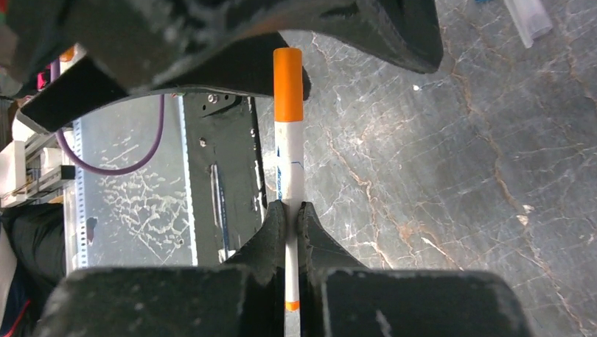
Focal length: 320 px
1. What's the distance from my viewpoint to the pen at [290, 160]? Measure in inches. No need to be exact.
5in
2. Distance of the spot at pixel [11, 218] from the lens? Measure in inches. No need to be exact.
32in
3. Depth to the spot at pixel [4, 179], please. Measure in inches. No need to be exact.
30in
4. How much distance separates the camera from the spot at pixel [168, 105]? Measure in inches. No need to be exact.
17in
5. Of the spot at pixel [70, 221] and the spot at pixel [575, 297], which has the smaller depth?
The spot at pixel [575, 297]
